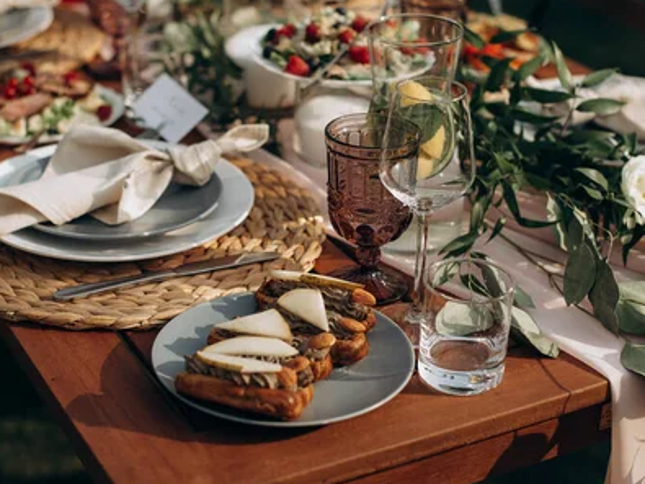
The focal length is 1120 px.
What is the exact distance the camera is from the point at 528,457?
1166 mm

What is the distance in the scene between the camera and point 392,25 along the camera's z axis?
1511 mm

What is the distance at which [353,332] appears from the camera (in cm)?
110

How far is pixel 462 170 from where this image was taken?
1154mm

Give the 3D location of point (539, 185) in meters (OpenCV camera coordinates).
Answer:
(0.27, -0.07, 1.42)

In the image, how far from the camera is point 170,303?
123 cm

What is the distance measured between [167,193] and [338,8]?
509 mm

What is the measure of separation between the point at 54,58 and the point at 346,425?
1.16 meters

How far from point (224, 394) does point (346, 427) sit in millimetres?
124

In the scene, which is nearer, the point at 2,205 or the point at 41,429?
the point at 2,205

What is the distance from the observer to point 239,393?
101 centimetres

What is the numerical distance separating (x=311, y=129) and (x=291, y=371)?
2.07 feet

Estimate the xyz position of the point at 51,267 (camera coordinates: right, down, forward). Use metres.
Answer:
(-0.32, 0.03, 1.31)

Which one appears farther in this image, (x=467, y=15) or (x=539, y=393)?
(x=467, y=15)

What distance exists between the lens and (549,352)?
1183 mm

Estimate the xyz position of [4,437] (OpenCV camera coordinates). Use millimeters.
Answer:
(-674, 413, 2379)

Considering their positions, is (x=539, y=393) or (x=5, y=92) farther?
(x=5, y=92)

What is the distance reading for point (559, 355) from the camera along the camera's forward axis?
120 centimetres

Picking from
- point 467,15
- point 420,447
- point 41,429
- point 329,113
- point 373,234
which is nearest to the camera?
point 420,447

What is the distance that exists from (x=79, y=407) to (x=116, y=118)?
762 millimetres

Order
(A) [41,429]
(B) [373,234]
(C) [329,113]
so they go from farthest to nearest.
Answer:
(A) [41,429]
(C) [329,113]
(B) [373,234]

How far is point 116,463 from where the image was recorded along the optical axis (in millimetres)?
1005

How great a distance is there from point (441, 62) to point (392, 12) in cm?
52
